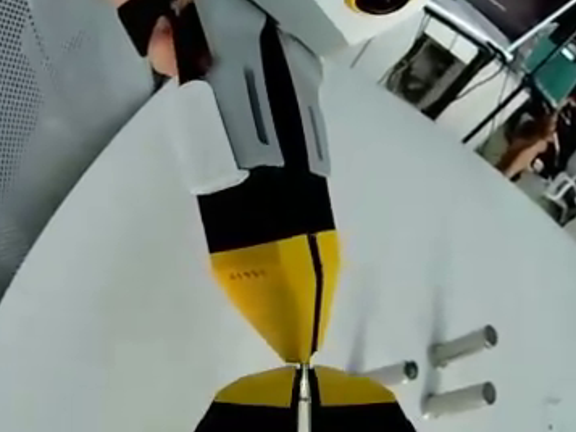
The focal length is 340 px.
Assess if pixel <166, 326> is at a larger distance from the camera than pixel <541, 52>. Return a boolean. false
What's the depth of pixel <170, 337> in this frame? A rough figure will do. 19 cm
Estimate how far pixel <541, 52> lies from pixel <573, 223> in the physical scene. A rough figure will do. 213 cm
